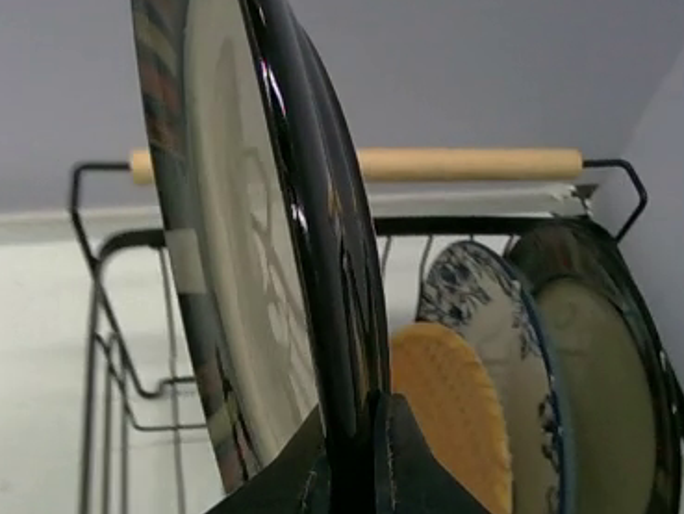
closer to camera (the point at x=544, y=295 vs the point at x=408, y=30) - The point at x=544, y=295.
the point at x=125, y=301 distance to camera - 57.6 cm.
depth at the point at x=34, y=433 - 49.7 cm.
